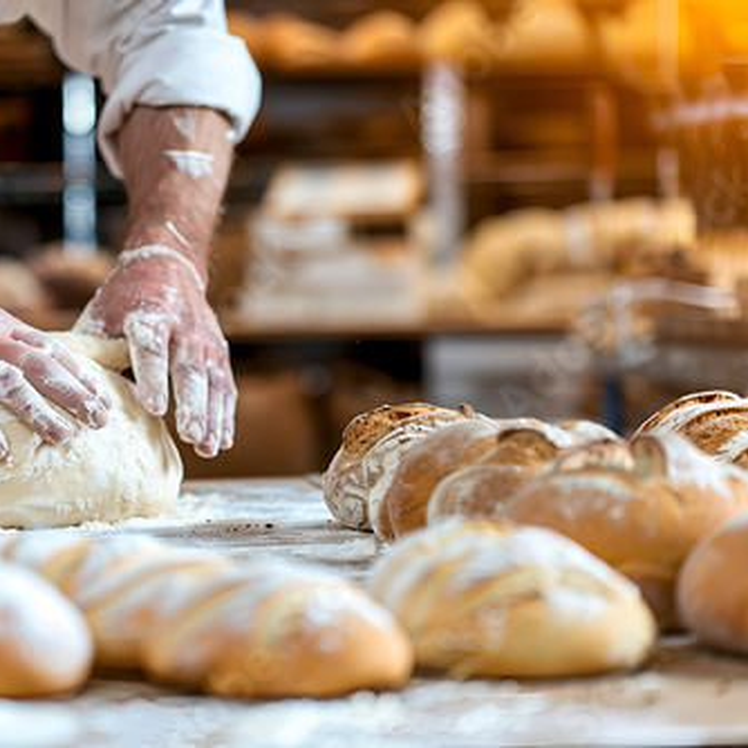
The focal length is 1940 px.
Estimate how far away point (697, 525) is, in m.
0.962
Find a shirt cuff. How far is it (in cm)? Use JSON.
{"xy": [182, 83], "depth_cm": 158.7}
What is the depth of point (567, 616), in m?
0.895
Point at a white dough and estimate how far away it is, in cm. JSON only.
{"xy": [32, 462], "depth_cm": 127.7}
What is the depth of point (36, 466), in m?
1.277
